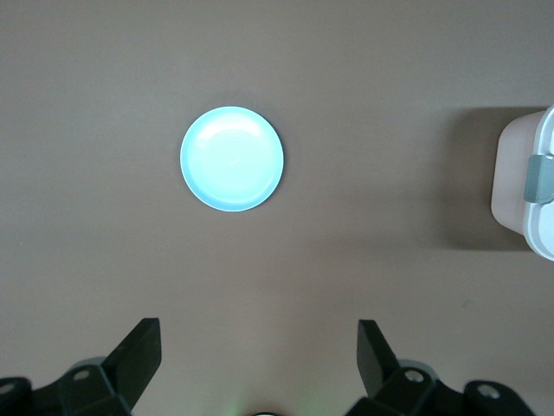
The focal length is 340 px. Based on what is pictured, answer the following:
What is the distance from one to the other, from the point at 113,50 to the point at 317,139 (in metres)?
0.395

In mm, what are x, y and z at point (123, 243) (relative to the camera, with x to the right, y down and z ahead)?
(-307, 61, 656)

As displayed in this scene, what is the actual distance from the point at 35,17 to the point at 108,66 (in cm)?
14.7

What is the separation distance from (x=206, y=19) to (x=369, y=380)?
2.030 ft

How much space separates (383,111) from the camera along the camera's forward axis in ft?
1.933

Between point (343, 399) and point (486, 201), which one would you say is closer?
point (486, 201)

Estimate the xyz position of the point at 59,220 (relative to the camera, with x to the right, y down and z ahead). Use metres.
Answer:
(-0.433, 0.017, 0.654)

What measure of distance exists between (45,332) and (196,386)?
33.8 centimetres

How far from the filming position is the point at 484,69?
569 mm

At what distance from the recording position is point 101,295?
679 millimetres

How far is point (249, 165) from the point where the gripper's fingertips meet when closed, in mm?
473

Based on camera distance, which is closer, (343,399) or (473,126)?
(473,126)

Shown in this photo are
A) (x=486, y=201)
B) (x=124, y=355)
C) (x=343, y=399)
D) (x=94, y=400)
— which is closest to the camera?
(x=94, y=400)

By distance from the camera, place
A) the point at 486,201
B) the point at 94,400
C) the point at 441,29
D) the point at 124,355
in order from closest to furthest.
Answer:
the point at 94,400 < the point at 124,355 < the point at 441,29 < the point at 486,201

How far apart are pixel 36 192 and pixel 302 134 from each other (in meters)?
0.525

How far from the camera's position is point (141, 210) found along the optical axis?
2.108 feet

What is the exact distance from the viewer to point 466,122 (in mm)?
586

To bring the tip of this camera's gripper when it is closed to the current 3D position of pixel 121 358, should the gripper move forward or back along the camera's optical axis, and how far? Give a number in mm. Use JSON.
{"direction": "back", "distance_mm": 48}

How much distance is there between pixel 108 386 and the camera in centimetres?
10.0

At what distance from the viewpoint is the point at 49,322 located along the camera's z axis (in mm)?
696

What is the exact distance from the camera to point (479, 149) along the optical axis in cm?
59.4

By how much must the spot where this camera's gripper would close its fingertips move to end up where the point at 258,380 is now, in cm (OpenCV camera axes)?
(-3.4, 28.9, 53.3)

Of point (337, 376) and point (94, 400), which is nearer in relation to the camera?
point (94, 400)

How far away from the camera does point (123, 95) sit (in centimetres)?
60.5

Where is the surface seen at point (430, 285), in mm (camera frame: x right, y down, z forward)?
(290, 142, 643)

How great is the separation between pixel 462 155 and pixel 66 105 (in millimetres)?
728

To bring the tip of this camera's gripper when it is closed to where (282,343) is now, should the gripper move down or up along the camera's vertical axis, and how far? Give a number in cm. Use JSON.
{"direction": "down", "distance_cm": 20.5}
